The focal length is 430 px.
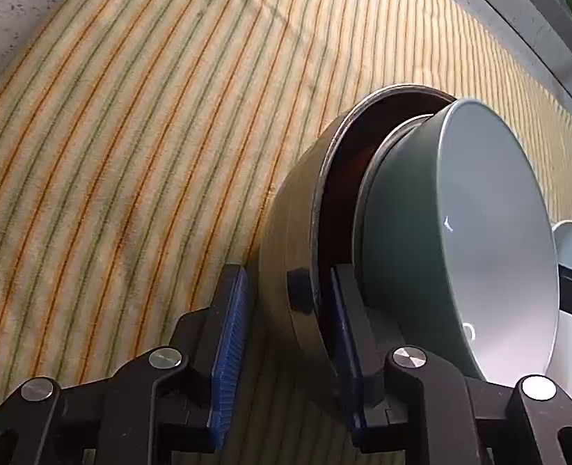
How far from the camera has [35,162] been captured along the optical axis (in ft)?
0.465

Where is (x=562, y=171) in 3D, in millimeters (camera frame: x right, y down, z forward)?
(299, -55, 388)

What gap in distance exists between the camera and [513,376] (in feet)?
0.452

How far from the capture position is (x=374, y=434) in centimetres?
7.2

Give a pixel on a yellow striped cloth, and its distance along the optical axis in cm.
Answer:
(158, 86), 17.5 cm

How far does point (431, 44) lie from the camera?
11.66 inches

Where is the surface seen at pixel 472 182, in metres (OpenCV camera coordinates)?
(0.075, -0.019, 0.159)

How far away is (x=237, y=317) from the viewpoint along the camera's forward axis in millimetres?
103

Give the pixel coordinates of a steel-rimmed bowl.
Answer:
(290, 205)

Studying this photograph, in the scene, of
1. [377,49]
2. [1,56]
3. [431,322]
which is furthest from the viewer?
[377,49]

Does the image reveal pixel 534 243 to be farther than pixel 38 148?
Yes

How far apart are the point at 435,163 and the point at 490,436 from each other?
0.234 feet

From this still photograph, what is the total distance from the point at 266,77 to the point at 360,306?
0.146 meters

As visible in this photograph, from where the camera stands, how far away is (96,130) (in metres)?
0.157

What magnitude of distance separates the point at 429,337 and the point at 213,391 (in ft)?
0.202

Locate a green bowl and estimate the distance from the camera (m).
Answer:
[478, 232], 0.162 m

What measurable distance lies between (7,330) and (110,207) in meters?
0.064

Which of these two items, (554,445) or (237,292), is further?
(237,292)

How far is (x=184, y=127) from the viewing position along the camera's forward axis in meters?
0.179

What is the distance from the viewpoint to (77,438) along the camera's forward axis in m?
0.069
